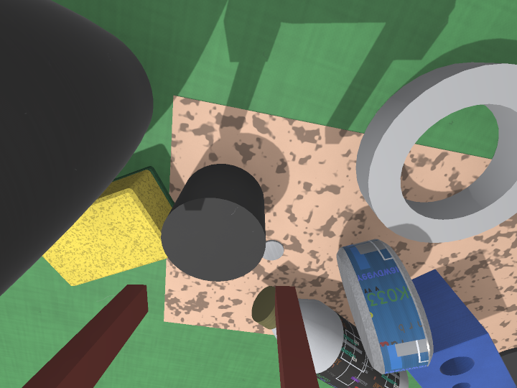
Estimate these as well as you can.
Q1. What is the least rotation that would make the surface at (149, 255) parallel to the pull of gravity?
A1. 90°

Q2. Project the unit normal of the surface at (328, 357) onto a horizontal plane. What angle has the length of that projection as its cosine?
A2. 66°

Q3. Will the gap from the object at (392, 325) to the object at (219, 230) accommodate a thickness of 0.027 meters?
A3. yes

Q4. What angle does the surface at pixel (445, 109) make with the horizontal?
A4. 0°

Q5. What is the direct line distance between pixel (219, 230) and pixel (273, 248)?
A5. 0.080 meters

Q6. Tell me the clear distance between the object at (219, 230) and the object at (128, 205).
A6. 0.004 meters

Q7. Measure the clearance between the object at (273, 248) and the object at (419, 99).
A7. 0.075 meters

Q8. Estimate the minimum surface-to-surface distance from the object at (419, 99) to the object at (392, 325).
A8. 0.010 meters

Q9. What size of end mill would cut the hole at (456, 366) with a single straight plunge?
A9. 0.025 meters

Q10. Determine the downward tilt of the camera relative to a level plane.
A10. 62°

